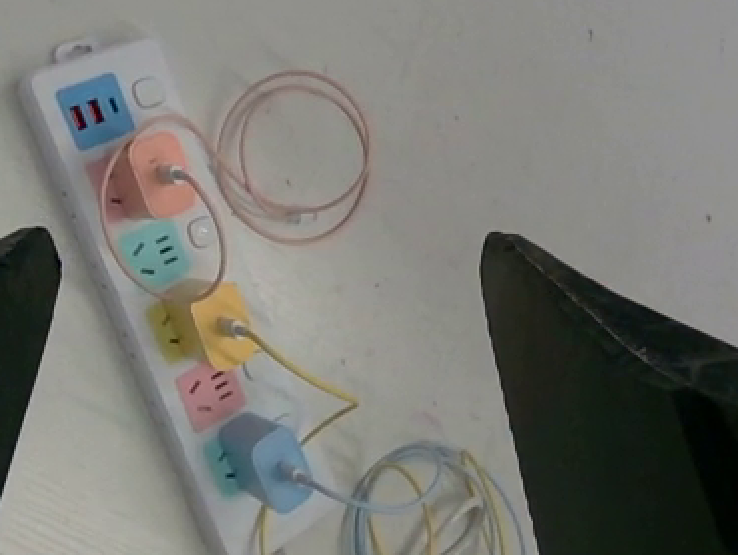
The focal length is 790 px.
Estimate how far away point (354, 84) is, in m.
0.533
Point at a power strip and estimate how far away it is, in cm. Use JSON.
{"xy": [84, 102], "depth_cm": 41.6}
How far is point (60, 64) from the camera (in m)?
0.415
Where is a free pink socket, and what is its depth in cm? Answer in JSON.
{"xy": [210, 392], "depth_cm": 44.0}
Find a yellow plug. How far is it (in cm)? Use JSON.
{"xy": [196, 318], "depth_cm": 39.5}
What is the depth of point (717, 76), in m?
0.718
